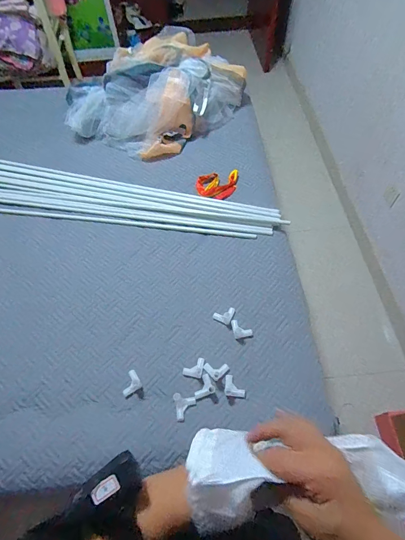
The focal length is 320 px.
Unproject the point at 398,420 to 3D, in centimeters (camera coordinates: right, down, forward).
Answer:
(75.7, 58.3, 123.1)

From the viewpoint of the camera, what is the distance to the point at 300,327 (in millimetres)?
953

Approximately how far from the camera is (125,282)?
1.077 m

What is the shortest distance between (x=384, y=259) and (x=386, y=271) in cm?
5.7

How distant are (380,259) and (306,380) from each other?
946mm

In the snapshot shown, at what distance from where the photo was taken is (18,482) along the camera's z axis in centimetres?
79.4

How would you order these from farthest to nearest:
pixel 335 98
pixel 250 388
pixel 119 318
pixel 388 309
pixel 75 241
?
pixel 335 98 → pixel 388 309 → pixel 75 241 → pixel 119 318 → pixel 250 388

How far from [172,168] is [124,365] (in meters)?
0.850

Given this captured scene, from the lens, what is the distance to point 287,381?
877 mm

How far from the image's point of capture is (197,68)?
4.360ft

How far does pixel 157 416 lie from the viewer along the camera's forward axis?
0.840m

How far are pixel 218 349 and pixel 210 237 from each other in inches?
16.83

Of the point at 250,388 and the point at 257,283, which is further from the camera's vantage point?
the point at 257,283

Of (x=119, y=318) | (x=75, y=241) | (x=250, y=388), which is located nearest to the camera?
(x=250, y=388)

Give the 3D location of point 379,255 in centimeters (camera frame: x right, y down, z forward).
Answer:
(85.4, -6.9, 153.9)

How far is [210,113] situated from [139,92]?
32.1 centimetres

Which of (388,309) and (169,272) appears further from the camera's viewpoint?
(388,309)

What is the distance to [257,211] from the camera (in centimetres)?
118.5

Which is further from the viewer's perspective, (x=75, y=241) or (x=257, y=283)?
(x=75, y=241)

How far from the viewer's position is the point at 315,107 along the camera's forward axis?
2.147 m

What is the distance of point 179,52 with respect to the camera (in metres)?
1.387

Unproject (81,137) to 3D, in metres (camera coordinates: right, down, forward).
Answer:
(-0.557, -0.612, 1.467)

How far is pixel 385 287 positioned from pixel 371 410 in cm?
57.2
